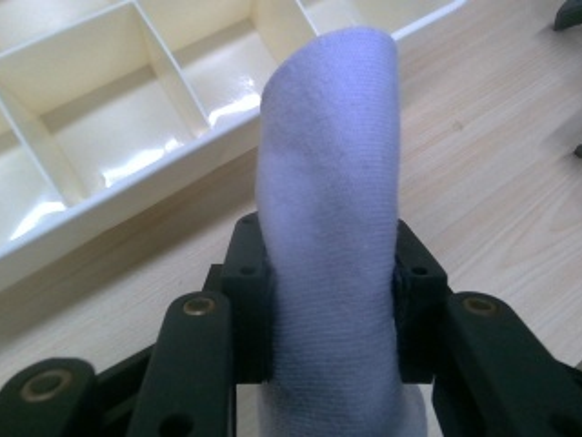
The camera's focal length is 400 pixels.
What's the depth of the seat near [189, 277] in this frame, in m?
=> I can't tell, because I don't see any seat.
Estimate the camera's range to the sock near [331, 226]. Use m.
=> 0.081 metres
